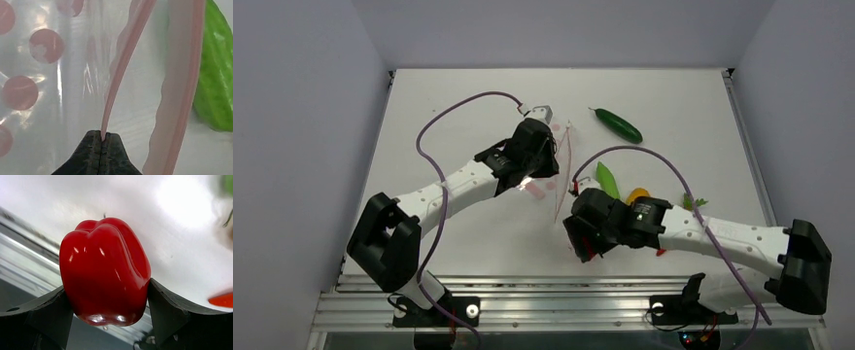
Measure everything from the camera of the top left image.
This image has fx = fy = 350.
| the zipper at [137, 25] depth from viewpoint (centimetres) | 29 |
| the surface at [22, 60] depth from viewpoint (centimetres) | 25 |
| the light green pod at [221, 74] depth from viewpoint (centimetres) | 27 |
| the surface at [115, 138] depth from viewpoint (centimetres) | 13 |
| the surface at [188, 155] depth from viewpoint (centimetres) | 31 |
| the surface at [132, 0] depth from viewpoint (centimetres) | 28 |
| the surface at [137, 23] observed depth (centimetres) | 29 |
